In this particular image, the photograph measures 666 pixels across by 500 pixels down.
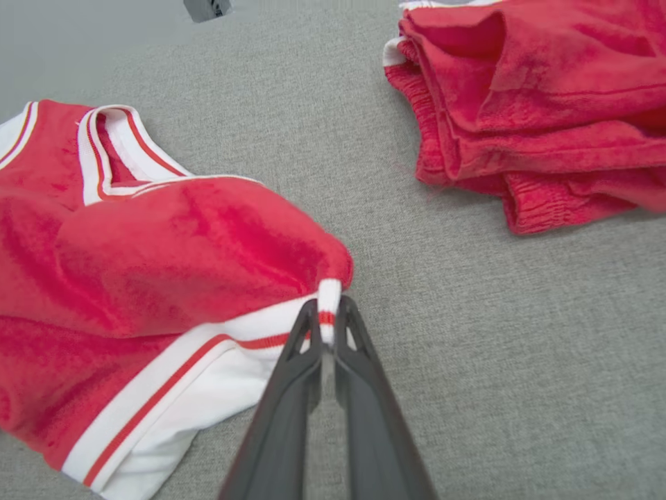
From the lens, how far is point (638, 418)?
0.391 feet

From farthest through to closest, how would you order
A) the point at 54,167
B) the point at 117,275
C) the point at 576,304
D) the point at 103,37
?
1. the point at 103,37
2. the point at 54,167
3. the point at 576,304
4. the point at 117,275

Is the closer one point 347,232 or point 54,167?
point 347,232

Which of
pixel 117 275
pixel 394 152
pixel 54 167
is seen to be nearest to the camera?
pixel 117 275

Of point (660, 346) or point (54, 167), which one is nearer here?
point (660, 346)

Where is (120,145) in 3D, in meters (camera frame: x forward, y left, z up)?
(0.197, 0.125, 0.061)

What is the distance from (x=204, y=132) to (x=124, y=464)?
6.71 inches

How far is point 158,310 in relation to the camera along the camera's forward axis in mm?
120

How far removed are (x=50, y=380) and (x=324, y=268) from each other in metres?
0.10

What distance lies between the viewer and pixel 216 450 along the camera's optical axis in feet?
0.42

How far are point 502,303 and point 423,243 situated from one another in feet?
0.13

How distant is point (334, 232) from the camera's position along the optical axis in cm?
15.8

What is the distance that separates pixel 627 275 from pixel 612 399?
48mm

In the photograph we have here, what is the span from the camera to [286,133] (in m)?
0.19

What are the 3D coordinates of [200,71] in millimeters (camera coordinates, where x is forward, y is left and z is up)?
(243, 96, 129)

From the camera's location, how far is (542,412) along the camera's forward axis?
4.92 inches

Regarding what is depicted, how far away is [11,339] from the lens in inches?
4.42

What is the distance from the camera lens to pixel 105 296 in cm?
11.5

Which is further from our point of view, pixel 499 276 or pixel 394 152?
pixel 394 152

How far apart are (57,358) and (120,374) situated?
22mm

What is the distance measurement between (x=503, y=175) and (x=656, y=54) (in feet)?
0.30

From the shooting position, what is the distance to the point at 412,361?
5.37 inches

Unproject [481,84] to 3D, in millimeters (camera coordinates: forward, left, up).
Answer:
(118, -51, 57)
